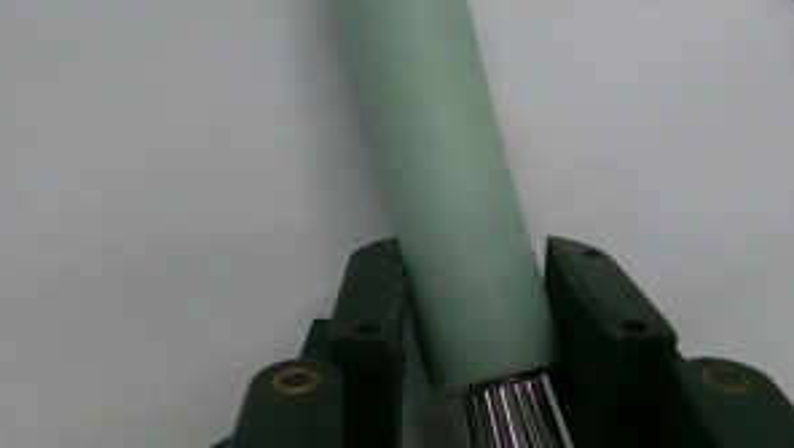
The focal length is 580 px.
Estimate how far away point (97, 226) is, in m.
0.106
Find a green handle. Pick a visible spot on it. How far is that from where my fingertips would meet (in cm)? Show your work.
Where the fingertips would meet: pixel (463, 293), depth ≈ 11.4 cm
Green handle: pixel (486, 328), depth ≈ 8.4 cm
Forward = object depth - fingertip depth = 8.4 - 11.4 = -3.0 cm
Right of the fingertips ≈ 0.1 cm
Down from the fingertips ≈ 0.3 cm
Distance = sqrt(forward^2 + right^2 + down^2) = sqrt((-3.0)^2 + 0.1^2 + 0.3^2) = 3.0 cm
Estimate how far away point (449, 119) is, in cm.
8.8
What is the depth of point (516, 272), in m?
0.086
